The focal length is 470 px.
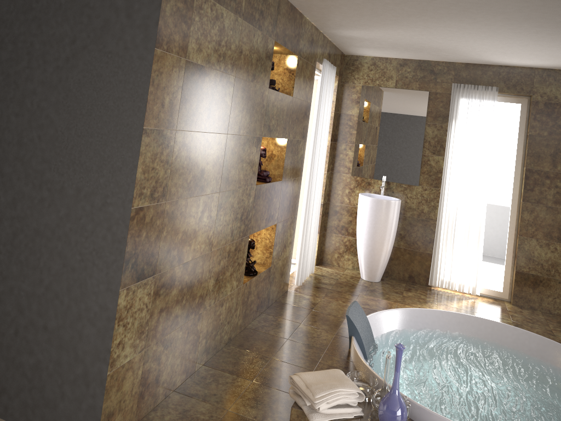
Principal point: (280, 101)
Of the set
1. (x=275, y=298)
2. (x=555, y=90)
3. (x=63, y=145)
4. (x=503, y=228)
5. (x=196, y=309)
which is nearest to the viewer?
(x=63, y=145)

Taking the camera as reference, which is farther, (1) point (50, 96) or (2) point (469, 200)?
(2) point (469, 200)

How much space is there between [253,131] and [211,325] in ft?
4.14

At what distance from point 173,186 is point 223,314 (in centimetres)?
124

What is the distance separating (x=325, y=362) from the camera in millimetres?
2890

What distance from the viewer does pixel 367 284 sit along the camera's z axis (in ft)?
16.3

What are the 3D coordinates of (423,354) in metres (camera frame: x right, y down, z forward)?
(0.99, 1.75, 3.26)

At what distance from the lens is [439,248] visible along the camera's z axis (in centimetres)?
514

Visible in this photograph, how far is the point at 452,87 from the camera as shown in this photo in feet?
17.3

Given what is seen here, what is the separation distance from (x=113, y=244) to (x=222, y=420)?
1.12 m

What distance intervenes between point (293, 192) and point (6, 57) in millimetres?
2658

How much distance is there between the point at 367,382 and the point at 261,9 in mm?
2349

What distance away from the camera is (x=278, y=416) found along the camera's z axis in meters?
2.49

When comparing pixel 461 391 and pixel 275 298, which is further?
pixel 275 298

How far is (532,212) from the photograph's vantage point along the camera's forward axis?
16.2ft

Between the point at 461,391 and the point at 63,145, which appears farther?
the point at 461,391

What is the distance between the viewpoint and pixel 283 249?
13.8ft

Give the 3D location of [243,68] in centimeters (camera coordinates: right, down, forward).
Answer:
(-24, -21, 303)

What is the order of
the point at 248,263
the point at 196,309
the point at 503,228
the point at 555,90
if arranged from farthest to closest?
1. the point at 503,228
2. the point at 555,90
3. the point at 248,263
4. the point at 196,309

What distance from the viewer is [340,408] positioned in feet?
7.68

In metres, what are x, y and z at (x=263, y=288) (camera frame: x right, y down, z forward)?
(-0.13, 1.51, 3.82)

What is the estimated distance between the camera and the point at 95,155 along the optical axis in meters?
2.17

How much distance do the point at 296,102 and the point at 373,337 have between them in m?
1.91
